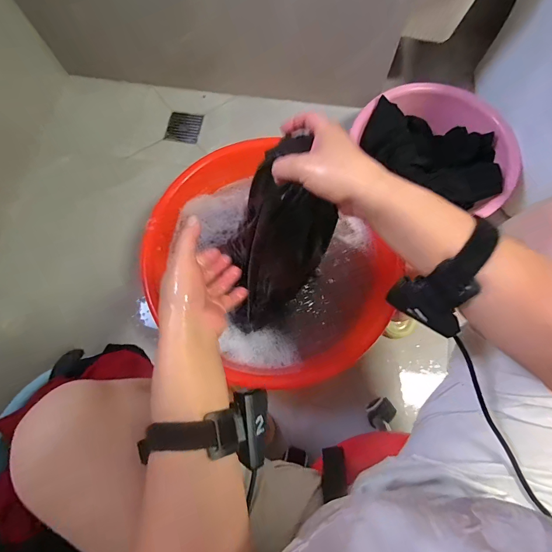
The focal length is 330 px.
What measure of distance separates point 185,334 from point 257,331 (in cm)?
38.1

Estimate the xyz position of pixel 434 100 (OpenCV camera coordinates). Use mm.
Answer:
(378, -420, 782)

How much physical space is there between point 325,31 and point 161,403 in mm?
879

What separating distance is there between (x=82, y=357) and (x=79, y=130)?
0.603m

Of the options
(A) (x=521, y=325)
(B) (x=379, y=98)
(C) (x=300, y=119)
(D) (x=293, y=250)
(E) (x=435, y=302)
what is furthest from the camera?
(B) (x=379, y=98)

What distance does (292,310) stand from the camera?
0.669m

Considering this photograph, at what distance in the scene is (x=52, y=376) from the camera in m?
0.597

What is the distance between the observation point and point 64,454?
0.956 ft

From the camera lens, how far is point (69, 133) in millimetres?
836

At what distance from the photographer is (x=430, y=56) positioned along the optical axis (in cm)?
88.8

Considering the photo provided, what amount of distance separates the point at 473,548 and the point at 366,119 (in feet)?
2.614

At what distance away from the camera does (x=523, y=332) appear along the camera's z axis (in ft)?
0.843

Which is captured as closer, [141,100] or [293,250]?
[293,250]

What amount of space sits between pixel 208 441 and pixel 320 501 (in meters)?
0.186

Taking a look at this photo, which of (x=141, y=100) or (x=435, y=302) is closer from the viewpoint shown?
(x=435, y=302)

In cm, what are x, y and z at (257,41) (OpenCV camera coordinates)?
(-4.7, -60.3, 84.4)

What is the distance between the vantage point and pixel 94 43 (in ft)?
2.800

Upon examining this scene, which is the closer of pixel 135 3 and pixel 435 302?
pixel 435 302

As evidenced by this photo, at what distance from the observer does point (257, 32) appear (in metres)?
0.829

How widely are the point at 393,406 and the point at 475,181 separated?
1.623 feet

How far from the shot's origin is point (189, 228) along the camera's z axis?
1.111 feet

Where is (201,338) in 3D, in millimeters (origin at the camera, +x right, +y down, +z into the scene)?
(-69, 58, 305)

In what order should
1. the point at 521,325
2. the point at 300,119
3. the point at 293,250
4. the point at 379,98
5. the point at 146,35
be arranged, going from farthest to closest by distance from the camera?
the point at 146,35 > the point at 379,98 > the point at 293,250 > the point at 300,119 > the point at 521,325
